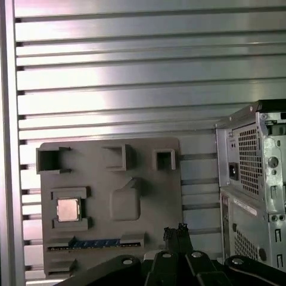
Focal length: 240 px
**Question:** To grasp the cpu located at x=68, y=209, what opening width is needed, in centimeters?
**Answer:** 3.5 centimeters

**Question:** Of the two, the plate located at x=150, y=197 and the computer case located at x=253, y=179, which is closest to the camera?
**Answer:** the computer case

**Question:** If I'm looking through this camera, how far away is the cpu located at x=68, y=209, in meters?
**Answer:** 0.351 meters

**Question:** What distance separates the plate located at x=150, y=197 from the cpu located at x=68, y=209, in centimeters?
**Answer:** 12.5 centimeters

